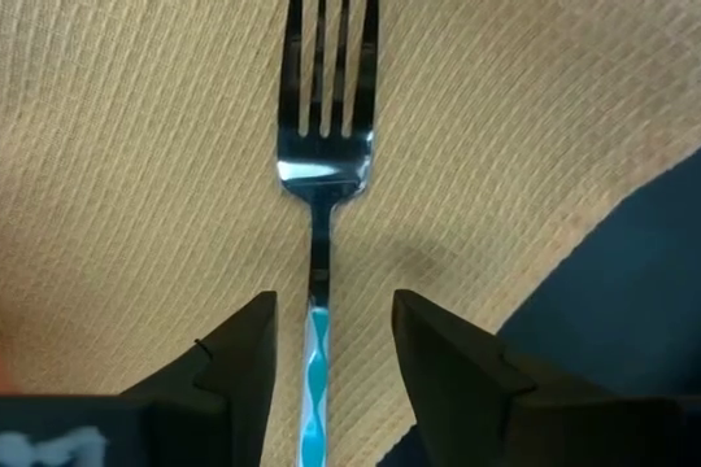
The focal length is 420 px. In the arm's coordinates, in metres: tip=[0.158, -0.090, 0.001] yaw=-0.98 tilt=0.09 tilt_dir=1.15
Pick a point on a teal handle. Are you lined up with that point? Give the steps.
Teal handle: at (314, 376)
Spot straight below the gripper: (333, 300)
Offset right in the picture ≈ -0.006 m
Offset up in the picture ≈ -0.023 m
Picture right, in the arm's axes = (cos(yaw), sin(yaw)) = (cos(-0.98), sin(-0.98)) = (0.557, -0.830)
Picture up, in the arm's axes = (-sin(yaw), cos(yaw)) = (0.830, 0.557)
Move = offset right × picture right + offset up × picture up = -0.006 × (0.557, -0.830) + (-0.023) × (0.830, 0.557) = (-0.022, -0.008) m
Goal = tip + move = (0.158, -0.090) + (-0.022, -0.008) = (0.136, -0.098) m
Length of the move = √((-0.022)² + (-0.008)²) = 0.023 m
Lined up (within 0.02 m)? 0.023 ≥ 0.02, so no
